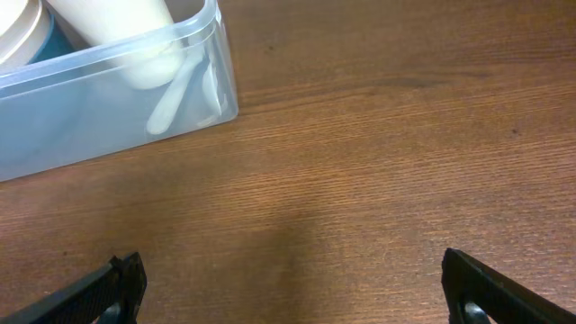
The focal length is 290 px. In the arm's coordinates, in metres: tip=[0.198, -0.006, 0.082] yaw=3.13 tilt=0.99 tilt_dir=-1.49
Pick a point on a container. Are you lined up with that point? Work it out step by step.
Container: at (78, 116)
Going straight down, the gripper lands at: (306, 301)
Offset right in the image ≈ -0.152 m
Offset up in the image ≈ 0.110 m
Image right, in the arm's axes = (cos(yaw), sin(yaw)) = (cos(3.13), sin(3.13)) = (-1.000, 0.012)
Image up, in the arm's axes = (-sin(yaw), cos(yaw)) = (-0.012, -1.000)
Move = offset right × image right + offset up × image up = -0.152 × (-1.000, 0.012) + 0.110 × (-0.012, -1.000) = (0.151, -0.112) m
Target = tip + move = (0.198, -0.006) + (0.151, -0.112) = (0.349, -0.118) m
Distance to move = √(0.151² + (-0.112)²) = 0.188 m
Lined up (within 0.02 m)? 0.188 ≥ 0.02, so no
